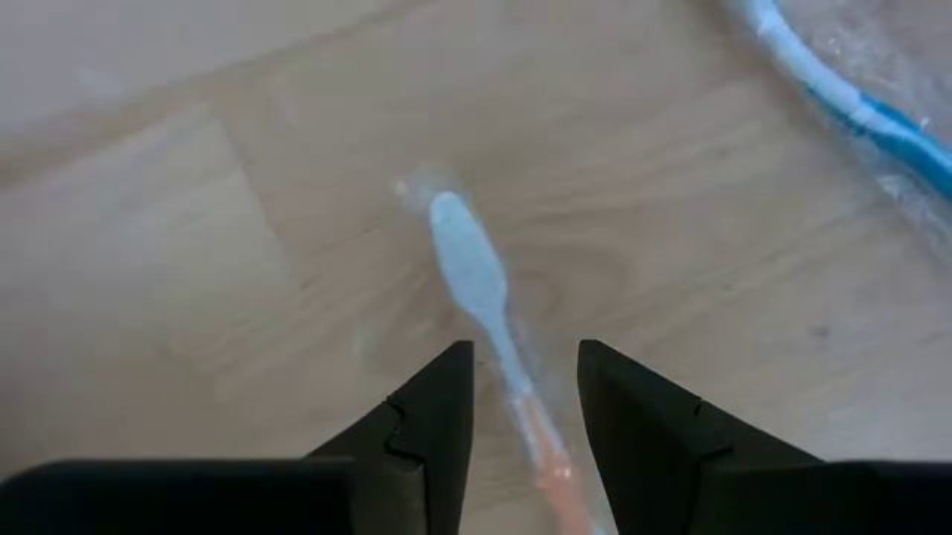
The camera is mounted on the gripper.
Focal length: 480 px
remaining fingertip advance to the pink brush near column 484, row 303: 1 in
